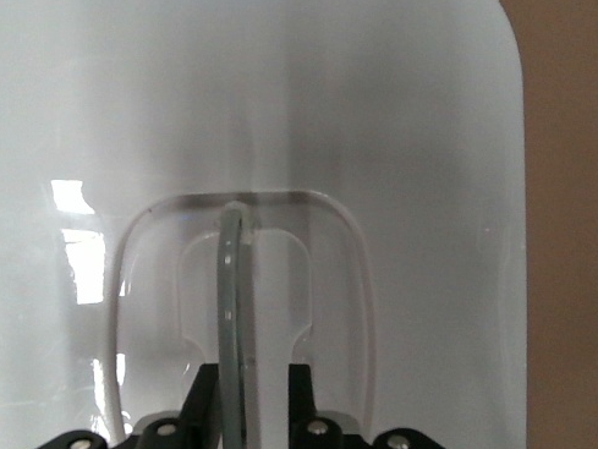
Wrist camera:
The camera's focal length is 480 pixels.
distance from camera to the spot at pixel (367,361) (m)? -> The camera is 0.193 m from the spot at pixel (367,361).
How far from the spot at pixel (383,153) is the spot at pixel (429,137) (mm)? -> Close to 25 mm.
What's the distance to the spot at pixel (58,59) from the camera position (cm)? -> That's 17.1 cm.
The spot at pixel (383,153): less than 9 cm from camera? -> no
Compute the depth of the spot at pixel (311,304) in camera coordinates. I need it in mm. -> I'd say 185 mm.
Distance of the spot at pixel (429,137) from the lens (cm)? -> Somewhere near 20.1 cm.
